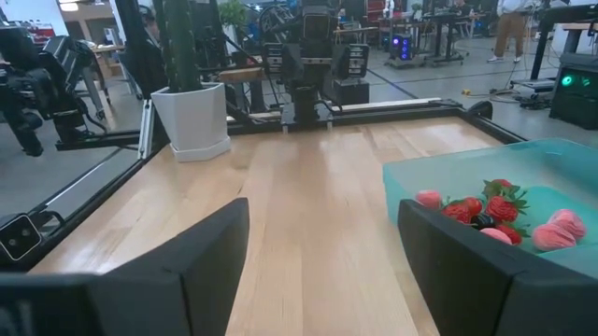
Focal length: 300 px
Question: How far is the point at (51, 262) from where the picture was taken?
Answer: It's about 37.0 cm away.

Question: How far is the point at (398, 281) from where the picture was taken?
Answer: It's about 29.5 cm away.

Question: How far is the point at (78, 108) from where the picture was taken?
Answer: It's about 75.4 cm away.

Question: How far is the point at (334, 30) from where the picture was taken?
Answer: It's about 54.0 cm away.

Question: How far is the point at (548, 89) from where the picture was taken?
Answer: It's about 331.5 cm away.

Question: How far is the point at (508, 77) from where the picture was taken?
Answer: It's about 402.7 cm away.

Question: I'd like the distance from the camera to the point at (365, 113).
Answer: 75.8 cm.

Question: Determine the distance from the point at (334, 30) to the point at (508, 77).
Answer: Roughly 454.2 cm in a straight line.

